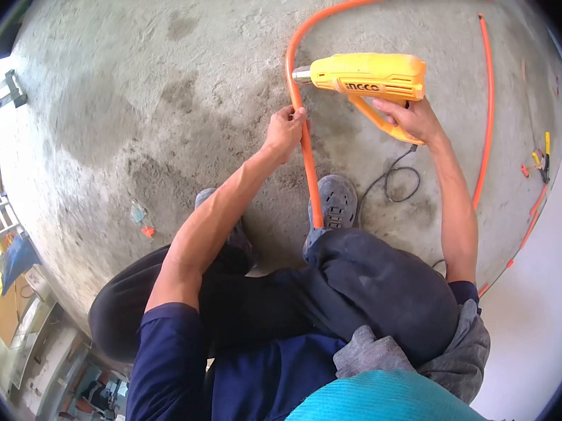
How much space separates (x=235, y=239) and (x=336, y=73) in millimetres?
446

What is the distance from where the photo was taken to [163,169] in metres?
0.539

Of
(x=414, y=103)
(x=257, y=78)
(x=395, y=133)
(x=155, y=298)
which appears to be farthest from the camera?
(x=257, y=78)

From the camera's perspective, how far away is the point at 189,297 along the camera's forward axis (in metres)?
0.236

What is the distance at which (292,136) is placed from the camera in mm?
363

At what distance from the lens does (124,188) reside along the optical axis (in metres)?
0.578

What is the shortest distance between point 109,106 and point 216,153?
427 mm

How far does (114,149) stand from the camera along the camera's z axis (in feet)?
1.706

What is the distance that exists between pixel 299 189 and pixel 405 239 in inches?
15.15

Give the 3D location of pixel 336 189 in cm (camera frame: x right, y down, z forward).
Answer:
(13.0, -5.1, 49.7)

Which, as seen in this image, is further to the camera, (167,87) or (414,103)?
(167,87)

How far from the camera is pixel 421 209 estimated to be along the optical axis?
1.811ft

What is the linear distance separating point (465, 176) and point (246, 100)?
696 mm

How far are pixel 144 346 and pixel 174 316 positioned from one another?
0.055 m

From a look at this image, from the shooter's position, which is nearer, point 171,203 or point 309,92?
point 309,92

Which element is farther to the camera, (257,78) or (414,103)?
(257,78)

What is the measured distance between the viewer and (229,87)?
440 millimetres

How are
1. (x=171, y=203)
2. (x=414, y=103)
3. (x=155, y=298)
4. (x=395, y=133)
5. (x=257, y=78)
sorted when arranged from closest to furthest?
1. (x=155, y=298)
2. (x=414, y=103)
3. (x=395, y=133)
4. (x=257, y=78)
5. (x=171, y=203)

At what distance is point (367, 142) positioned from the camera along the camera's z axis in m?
0.487

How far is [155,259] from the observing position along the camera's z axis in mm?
346

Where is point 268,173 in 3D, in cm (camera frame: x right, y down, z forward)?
(-2.1, -6.2, 35.5)

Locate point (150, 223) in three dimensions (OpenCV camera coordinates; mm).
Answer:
(-434, 42, 625)

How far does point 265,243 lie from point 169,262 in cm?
37.5
